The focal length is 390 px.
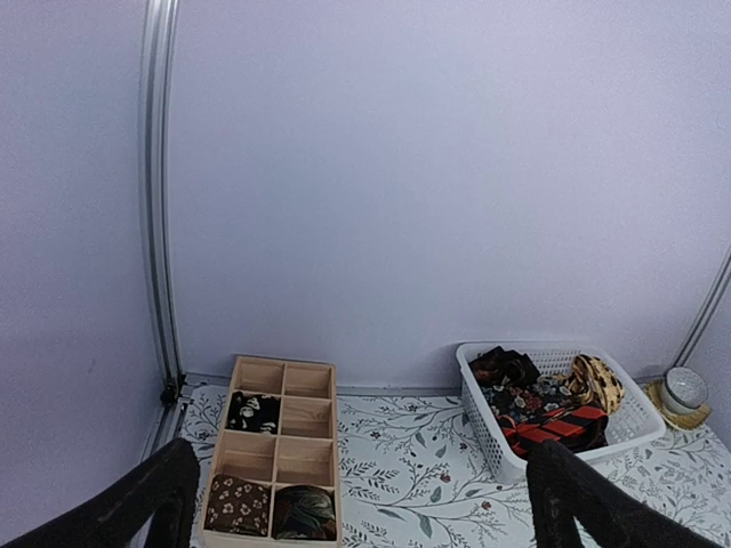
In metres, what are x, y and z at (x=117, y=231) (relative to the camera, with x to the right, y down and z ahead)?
(-0.290, -0.044, 0.398)

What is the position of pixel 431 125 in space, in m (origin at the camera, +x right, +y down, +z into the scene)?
(0.091, -0.189, 0.485)

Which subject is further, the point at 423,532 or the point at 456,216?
the point at 456,216

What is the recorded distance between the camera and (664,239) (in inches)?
24.20

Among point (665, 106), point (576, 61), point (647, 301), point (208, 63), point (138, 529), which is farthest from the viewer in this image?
point (647, 301)

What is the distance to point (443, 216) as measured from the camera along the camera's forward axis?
0.546m

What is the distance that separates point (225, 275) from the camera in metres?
0.551

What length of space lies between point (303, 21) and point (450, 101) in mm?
216

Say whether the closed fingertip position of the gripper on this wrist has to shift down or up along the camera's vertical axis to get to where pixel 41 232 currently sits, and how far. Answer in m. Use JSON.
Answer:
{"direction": "up", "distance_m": 0.082}

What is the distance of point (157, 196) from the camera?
1.529 feet

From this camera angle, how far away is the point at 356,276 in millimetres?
575

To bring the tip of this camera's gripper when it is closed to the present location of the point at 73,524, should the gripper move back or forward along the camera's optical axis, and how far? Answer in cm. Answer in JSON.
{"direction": "back", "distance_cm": 4.6}

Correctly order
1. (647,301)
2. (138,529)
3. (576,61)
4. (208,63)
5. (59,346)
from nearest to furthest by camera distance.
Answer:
1. (138,529)
2. (59,346)
3. (208,63)
4. (576,61)
5. (647,301)

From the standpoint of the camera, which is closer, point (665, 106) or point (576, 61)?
point (576, 61)

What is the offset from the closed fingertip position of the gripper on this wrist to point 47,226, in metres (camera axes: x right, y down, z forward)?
(-0.268, -0.087, 0.162)

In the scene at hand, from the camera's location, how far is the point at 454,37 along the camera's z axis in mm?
432

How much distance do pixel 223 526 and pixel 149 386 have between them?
279mm

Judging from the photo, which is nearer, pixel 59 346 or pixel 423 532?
pixel 59 346

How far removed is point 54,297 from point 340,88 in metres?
0.396

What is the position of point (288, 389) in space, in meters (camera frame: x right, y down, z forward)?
(-0.116, 0.191, 0.585)

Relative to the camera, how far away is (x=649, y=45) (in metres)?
0.442

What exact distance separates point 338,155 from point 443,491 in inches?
19.12

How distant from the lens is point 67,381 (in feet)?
0.973

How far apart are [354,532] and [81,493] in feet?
1.070

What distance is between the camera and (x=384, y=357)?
2.138 ft

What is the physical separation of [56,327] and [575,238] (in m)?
0.718

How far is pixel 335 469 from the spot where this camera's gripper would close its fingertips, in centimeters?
40.1
